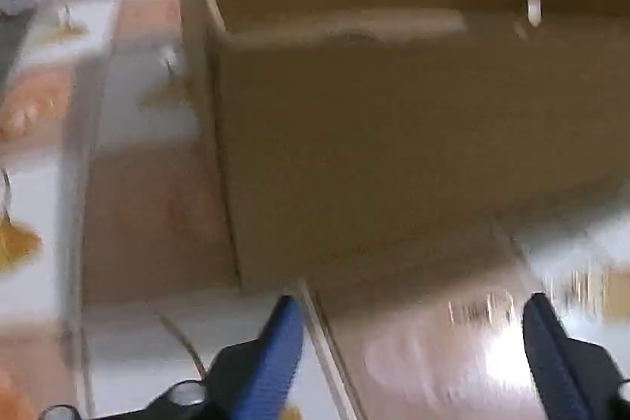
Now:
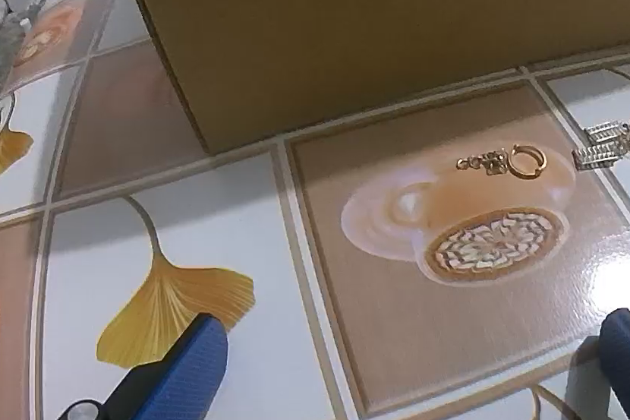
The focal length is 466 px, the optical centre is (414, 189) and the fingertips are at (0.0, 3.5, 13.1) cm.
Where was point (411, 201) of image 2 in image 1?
[416, 344]
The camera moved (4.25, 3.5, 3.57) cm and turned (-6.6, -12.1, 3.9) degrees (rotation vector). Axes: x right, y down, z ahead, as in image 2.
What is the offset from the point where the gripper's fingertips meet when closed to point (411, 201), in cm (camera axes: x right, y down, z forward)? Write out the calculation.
Same point in image 1: (416, 344)
Lens distortion: small
Corrected for the turn = (416, 344) rotated by (6.6, 12.1, -3.9) degrees = (523, 285)
Shift in x = 523 − 411 = 112 px
Pixels from centre = 523 − 414 = 109 px
Depth = (focal length × move right − pixels from centre × move ahead) ÷ shift = (466 × 4.25 − 109 × 3.57) ÷ 112 = (1980.5 − 389.13) ÷ 112 = 1591.37 ÷ 112 = 14.2 cm
Right of the camera = (x − centre x) × depth ÷ focal length = (411 − 414) × 14.2 ÷ 466 = -0.1 cm
Down from the camera = (y − centre y) × depth ÷ focal length = (201 − 189) × 14.2 ÷ 466 = 0.4 cm
Offset = (right, down, depth) − fingertips = (-0.1, 0.4, 14.2) − (0.0, 3.5, 13.1) = (-0.1, -3.1, 1.1) cm
Between the fingers? no
